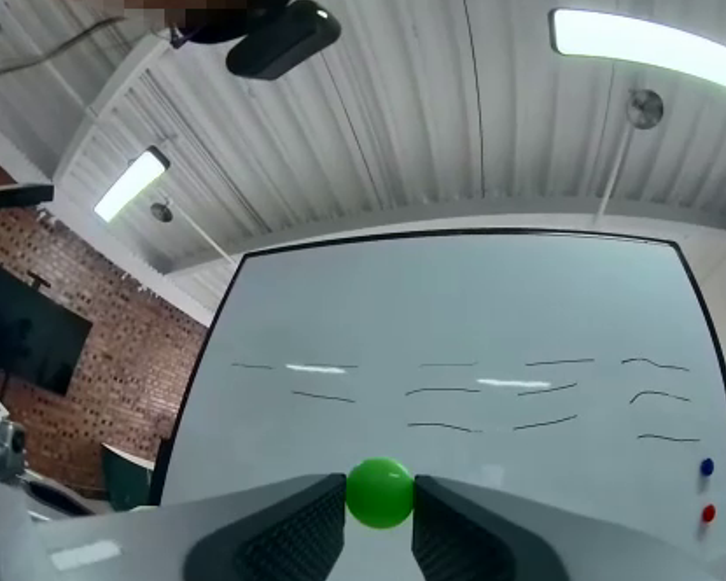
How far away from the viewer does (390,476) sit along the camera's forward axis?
0.087 m

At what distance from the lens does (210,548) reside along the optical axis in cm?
3.9

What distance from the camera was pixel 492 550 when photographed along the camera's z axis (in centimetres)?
4.1

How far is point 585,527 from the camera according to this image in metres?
0.040

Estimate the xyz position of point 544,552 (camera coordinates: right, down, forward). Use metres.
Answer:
(0.044, 0.060, 0.035)

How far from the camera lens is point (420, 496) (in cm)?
8.0

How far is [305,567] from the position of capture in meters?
0.057

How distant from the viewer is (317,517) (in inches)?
2.67

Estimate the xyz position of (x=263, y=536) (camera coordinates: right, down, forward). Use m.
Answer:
(-0.027, 0.060, 0.047)

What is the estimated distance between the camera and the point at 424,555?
2.75 inches

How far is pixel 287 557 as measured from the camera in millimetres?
52
